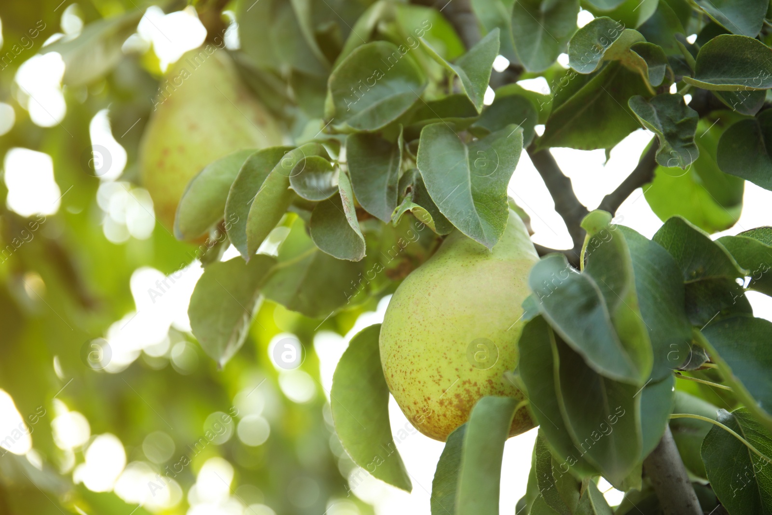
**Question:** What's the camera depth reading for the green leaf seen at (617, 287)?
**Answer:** 34.2 centimeters

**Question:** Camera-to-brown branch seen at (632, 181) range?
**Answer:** 48.3 centimeters

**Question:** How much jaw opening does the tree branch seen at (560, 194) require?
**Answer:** 1.3 centimeters

